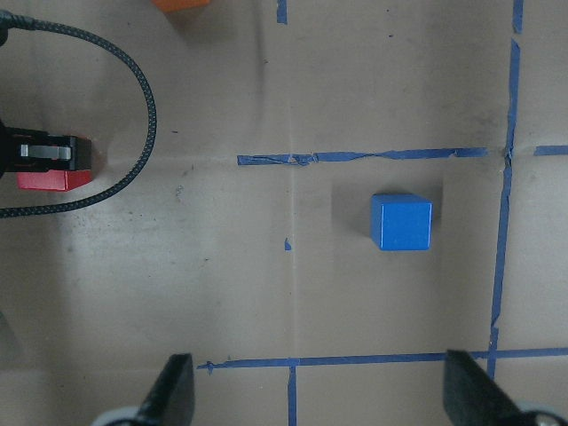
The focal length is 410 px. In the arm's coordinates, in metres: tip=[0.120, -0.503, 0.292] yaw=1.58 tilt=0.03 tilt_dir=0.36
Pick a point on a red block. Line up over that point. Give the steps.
Red block: at (62, 181)
Going straight down, the gripper lands at: (294, 228)
Gap right in the image ≈ -0.219 m
Gap up in the image ≈ 0.060 m
Image right, in the arm's axes = (cos(yaw), sin(yaw)) = (cos(1.58), sin(1.58)) = (-0.009, 1.000)
Image up, in the arm's axes = (-sin(yaw), cos(yaw)) = (-1.000, -0.009)
Move = gap right × image right + gap up × image up = -0.219 × (-0.009, 1.000) + 0.060 × (-1.000, -0.009) = (-0.058, -0.220) m
Goal = tip + move = (0.120, -0.503) + (-0.058, -0.220) = (0.062, -0.723) m
Distance to move = √((-0.058)² + (-0.220)²) = 0.228 m
Lined up to begin with (within 0.02 m)? 0.228 ≥ 0.02, so no
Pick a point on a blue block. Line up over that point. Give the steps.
Blue block: at (401, 216)
Going straight down, the gripper lands at: (294, 228)
Gap right in the image ≈ 0.103 m
Gap up in the image ≈ 0.018 m
Image right, in the arm's axes = (cos(yaw), sin(yaw)) = (cos(1.58), sin(1.58)) = (-0.009, 1.000)
Image up, in the arm's axes = (-sin(yaw), cos(yaw)) = (-1.000, -0.009)
Move = gap right × image right + gap up × image up = 0.103 × (-0.009, 1.000) + 0.018 × (-1.000, -0.009) = (-0.019, 0.103) m
Goal = tip + move = (0.120, -0.503) + (-0.019, 0.103) = (0.101, -0.400) m
Distance to move = √((-0.019)² + 0.103²) = 0.105 m
Lined up to begin with (within 0.02 m)? 0.105 ≥ 0.02, so no
